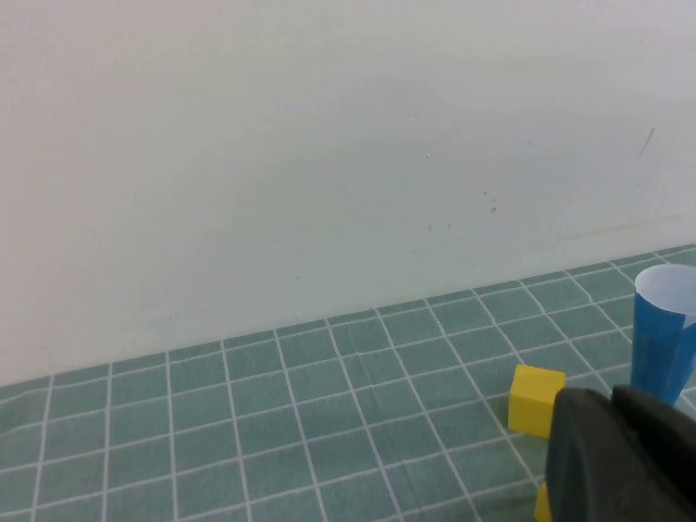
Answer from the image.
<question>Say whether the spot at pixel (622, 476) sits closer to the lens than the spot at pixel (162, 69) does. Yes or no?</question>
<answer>yes</answer>
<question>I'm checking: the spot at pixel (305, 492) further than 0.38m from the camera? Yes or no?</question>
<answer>yes</answer>
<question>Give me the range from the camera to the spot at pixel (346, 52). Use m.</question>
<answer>0.548</answer>
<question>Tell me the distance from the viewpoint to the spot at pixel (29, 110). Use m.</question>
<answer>0.507</answer>
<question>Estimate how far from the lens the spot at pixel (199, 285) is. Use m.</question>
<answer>0.631</answer>
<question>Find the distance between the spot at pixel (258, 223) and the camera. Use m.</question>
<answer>0.612</answer>
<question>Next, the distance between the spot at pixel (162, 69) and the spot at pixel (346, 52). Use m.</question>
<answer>0.147</answer>
